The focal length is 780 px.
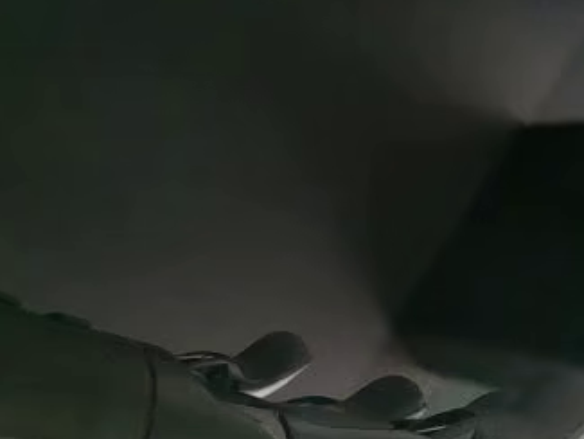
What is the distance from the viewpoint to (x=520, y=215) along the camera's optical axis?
1.200 ft

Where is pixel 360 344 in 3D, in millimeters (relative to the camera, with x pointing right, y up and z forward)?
(33, -58, 359)

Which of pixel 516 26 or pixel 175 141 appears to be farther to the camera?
pixel 516 26

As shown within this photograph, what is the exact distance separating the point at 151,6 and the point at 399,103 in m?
0.129

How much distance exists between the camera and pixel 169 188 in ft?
0.973

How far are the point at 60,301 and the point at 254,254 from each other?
0.260 feet

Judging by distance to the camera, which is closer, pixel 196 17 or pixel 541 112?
pixel 196 17

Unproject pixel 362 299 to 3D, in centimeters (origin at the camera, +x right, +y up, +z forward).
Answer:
(3.3, -3.7, 35.8)

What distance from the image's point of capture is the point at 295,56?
327 mm

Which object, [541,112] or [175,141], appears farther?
[541,112]

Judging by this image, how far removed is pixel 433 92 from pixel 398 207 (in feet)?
0.201

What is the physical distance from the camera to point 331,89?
1.114 feet

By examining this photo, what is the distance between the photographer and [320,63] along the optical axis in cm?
33.5

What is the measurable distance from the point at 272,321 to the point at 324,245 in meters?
0.041

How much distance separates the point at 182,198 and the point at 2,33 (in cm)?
8.3

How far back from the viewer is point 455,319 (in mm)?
344

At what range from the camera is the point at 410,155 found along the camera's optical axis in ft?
1.215

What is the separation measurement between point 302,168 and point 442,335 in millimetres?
97

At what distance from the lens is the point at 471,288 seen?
351 millimetres

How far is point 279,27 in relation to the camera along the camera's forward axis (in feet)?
1.054

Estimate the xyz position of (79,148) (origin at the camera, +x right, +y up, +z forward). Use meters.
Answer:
(-0.071, 0.024, 0.276)
